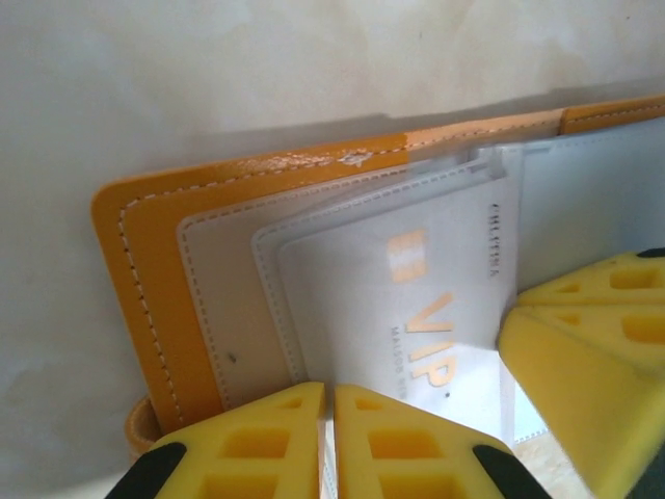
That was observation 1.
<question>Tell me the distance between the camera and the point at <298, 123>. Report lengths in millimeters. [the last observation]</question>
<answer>About 76 millimetres</answer>
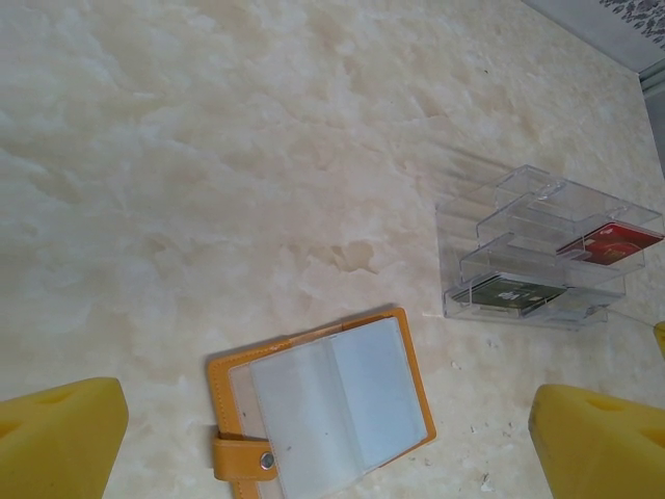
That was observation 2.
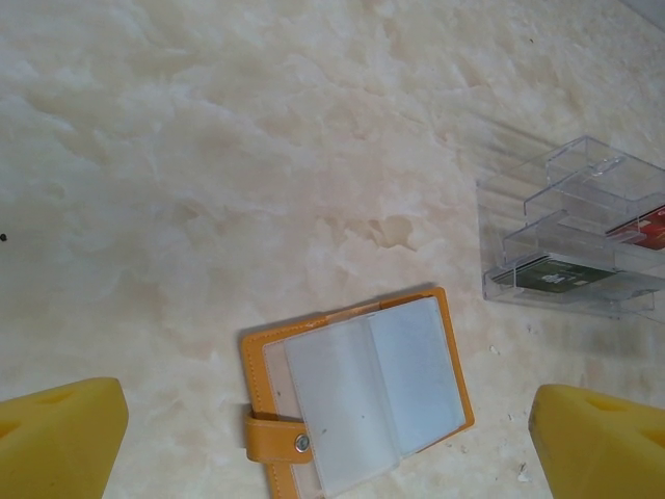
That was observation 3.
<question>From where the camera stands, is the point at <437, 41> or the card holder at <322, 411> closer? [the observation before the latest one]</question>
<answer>The card holder at <322, 411></answer>
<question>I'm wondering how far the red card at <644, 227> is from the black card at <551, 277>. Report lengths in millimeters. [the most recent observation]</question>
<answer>About 94 millimetres</answer>
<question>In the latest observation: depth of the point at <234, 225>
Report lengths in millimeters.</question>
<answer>About 253 millimetres</answer>
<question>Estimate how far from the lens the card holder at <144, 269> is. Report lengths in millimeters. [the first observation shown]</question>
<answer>About 69 millimetres</answer>
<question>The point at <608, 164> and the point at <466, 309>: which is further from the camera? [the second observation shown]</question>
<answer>The point at <608, 164></answer>
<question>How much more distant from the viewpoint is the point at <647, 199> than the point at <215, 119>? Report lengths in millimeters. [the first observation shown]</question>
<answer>About 43 millimetres</answer>
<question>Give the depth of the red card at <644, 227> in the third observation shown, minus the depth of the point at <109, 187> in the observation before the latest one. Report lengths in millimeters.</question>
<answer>88 millimetres</answer>
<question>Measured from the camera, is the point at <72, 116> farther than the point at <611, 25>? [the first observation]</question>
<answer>No</answer>
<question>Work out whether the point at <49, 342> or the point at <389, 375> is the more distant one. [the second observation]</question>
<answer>The point at <389, 375></answer>
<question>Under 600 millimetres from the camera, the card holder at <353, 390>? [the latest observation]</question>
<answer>Yes</answer>
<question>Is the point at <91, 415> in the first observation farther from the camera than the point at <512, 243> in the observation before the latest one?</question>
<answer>No</answer>
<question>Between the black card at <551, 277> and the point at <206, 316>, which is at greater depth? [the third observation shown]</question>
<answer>The black card at <551, 277></answer>
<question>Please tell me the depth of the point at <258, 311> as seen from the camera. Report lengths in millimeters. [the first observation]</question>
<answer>About 78 millimetres</answer>
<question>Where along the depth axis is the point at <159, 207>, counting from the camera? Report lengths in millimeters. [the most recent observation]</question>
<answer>About 235 millimetres</answer>
